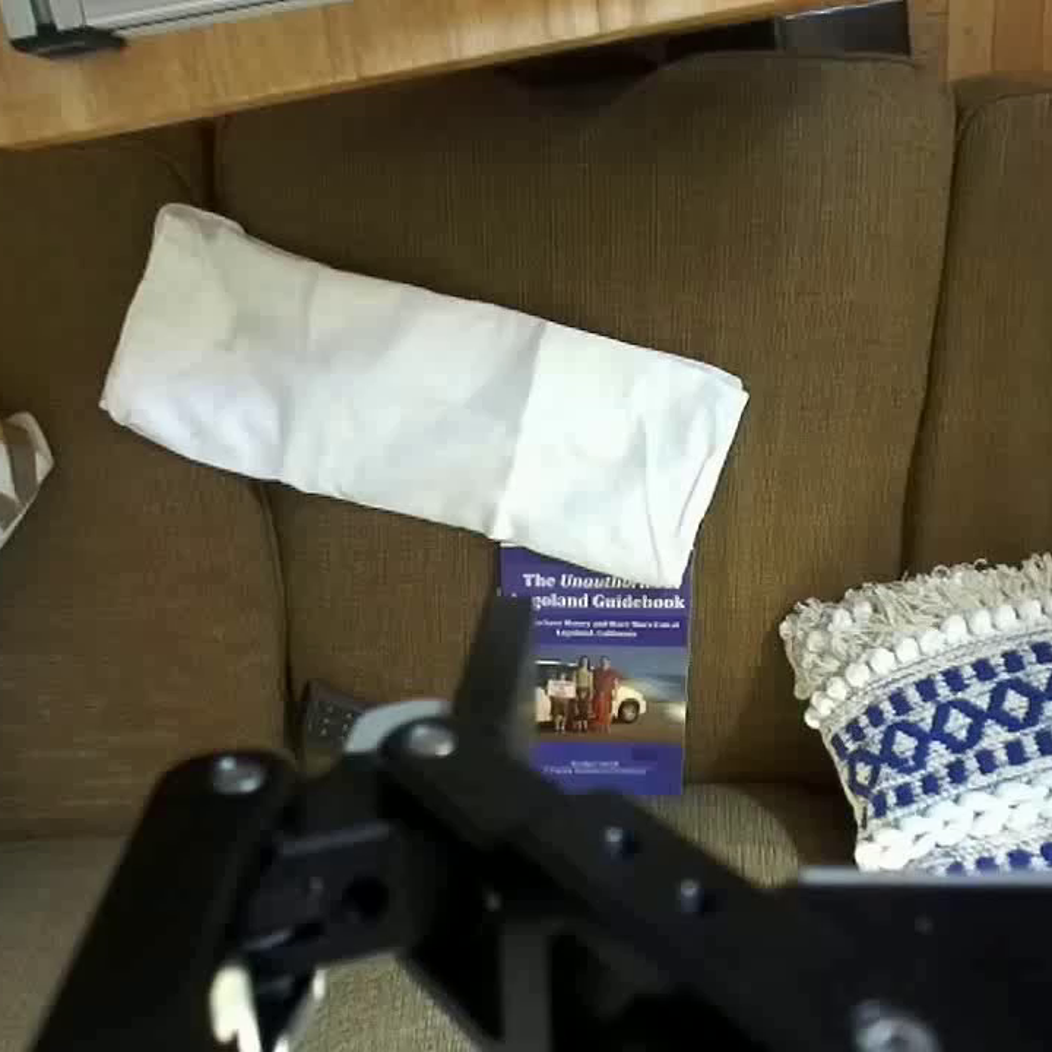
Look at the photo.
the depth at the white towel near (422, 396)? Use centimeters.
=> Roughly 81.1 cm
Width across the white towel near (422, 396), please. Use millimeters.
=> Roughly 179 mm
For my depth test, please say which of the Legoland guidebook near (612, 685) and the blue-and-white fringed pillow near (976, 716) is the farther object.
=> The Legoland guidebook
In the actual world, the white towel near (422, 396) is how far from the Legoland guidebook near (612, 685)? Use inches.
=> Roughly 11.2 in
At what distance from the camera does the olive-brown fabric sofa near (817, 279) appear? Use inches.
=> Roughly 30.9 in
